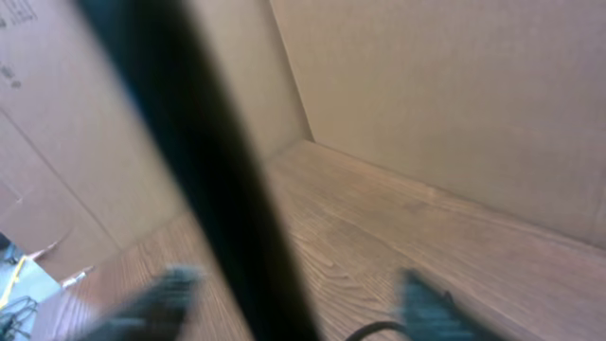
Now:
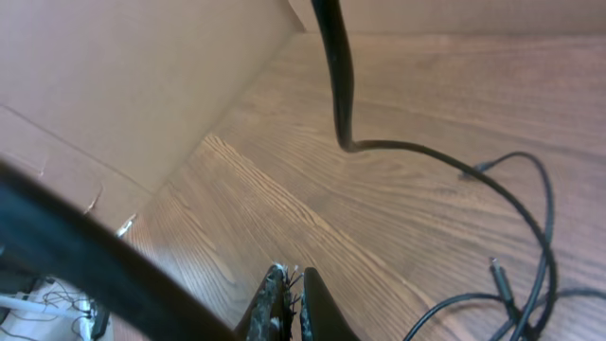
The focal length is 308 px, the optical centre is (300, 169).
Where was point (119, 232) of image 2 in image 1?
[66, 281]
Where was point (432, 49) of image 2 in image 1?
[420, 196]
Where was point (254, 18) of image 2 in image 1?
[272, 118]
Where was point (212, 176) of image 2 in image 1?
[189, 251]
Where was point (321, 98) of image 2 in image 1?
[314, 207]
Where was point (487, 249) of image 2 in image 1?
out of view
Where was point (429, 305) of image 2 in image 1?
out of view
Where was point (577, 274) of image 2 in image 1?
out of view
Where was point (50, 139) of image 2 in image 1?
[46, 171]
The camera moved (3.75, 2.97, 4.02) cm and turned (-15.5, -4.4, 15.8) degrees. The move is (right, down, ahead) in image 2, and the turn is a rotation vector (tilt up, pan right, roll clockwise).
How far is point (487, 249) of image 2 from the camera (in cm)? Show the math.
Same point in image 1: out of view, so can't triangulate
Depth ≈ 30.9 cm
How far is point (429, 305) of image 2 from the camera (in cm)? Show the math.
Same point in image 1: out of view, so can't triangulate
Depth ≈ 31.1 cm
